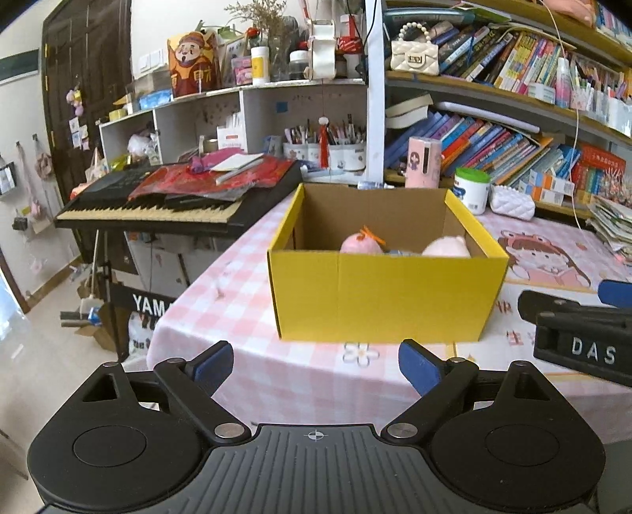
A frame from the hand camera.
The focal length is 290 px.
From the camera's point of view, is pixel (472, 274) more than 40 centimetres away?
No
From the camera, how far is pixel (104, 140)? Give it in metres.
Looks like 0.980 metres.
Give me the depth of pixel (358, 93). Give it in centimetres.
Pixel (358, 93) sits about 87.8 centimetres away.
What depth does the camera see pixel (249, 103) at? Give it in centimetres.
It's about 80.8 centimetres away.
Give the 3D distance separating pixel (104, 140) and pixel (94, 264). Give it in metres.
approx 0.587 metres
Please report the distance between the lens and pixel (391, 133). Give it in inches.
Roughly 29.6 inches from the viewpoint.
